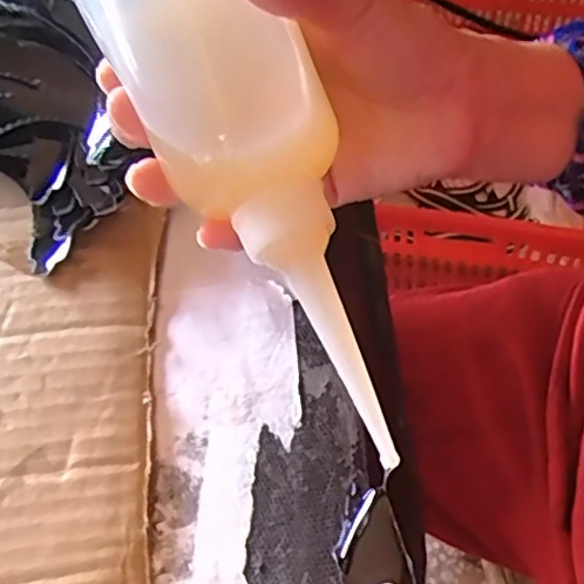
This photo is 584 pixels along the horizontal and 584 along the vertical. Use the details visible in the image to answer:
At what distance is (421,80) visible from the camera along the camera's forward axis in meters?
0.250

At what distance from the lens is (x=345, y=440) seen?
0.883ft

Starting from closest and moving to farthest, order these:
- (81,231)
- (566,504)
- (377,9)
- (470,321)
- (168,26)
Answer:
(377,9), (168,26), (81,231), (566,504), (470,321)

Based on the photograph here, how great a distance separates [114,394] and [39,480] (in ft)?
0.134

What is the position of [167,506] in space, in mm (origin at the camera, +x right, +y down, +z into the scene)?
(-45, 79, 260)

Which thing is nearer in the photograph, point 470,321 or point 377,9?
point 377,9

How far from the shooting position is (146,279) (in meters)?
0.316

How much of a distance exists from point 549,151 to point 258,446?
169mm

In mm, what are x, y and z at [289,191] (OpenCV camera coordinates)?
(0, -29, 208)

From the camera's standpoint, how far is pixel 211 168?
0.209m

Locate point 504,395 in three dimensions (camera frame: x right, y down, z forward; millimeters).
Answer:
(134, 66, 429)

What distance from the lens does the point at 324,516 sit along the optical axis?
0.829 feet

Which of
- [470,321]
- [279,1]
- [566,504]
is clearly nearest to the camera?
[279,1]

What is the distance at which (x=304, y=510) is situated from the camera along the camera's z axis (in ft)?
0.834

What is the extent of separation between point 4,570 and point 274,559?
0.301 ft

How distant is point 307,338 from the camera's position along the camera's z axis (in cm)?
29.5

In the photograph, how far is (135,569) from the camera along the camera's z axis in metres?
0.245

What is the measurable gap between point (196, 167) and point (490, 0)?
124.4 centimetres

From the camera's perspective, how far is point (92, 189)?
1.089 ft

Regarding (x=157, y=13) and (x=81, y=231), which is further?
(x=81, y=231)

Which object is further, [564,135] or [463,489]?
[463,489]

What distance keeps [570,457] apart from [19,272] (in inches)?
11.80

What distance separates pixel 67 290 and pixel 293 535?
144 mm
